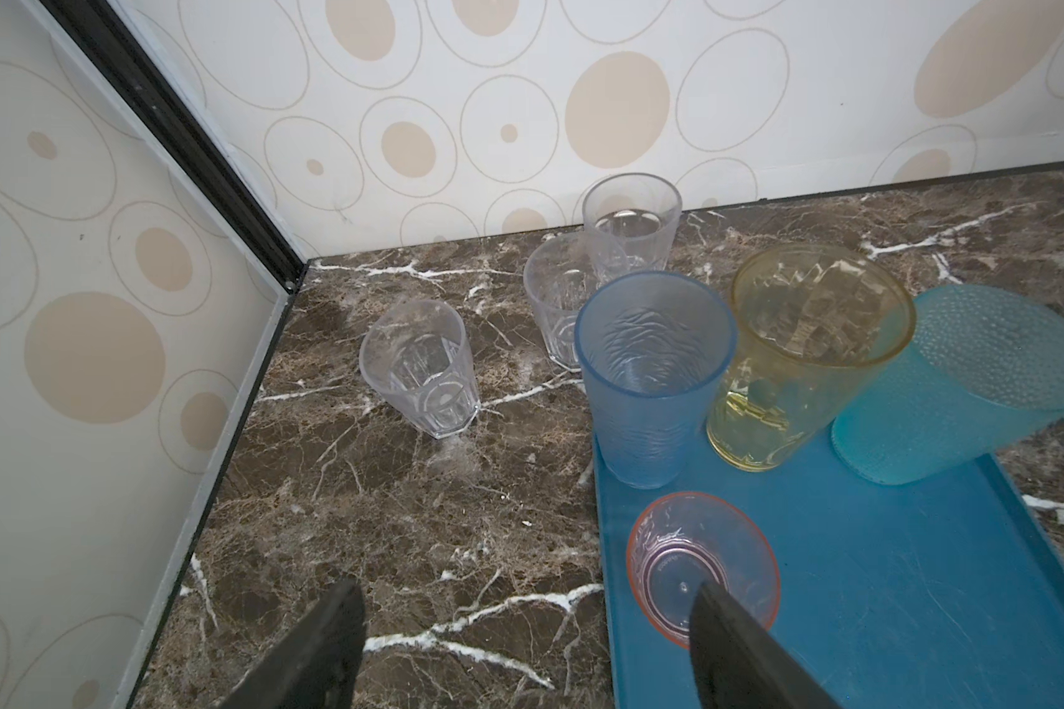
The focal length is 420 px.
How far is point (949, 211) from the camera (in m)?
0.417
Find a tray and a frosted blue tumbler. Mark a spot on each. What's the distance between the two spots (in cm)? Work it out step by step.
Tray: pixel (937, 621), depth: about 25.0 cm
Frosted blue tumbler: pixel (655, 328), depth: about 25.7 cm
Gap across the image: about 23.4 cm
Depth gap = 25.7 - 25.0 = 0.7 cm
Distance = sqrt(gap across the image^2 + depth gap^2) = sqrt(23.4^2 + 0.7^2) = 23.4 cm
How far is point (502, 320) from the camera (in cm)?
43.7
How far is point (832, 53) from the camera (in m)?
0.387
